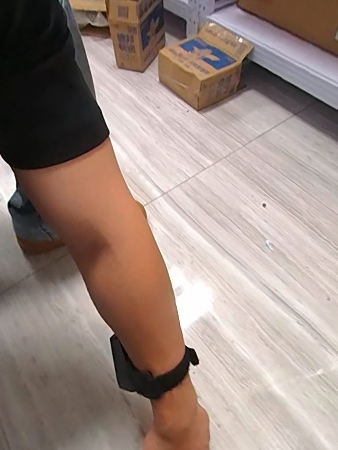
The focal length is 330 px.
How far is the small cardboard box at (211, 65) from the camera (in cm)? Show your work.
Edge pixels: (161, 49), (235, 92)
Physical size ≈ 24.8 cm
Size in pixels = √((235 - 161)² + (92 - 49)²) = 86 px
Depth = focal length · physical size / size in pixels = 330 · 24.8 / 86 = 95.2 cm
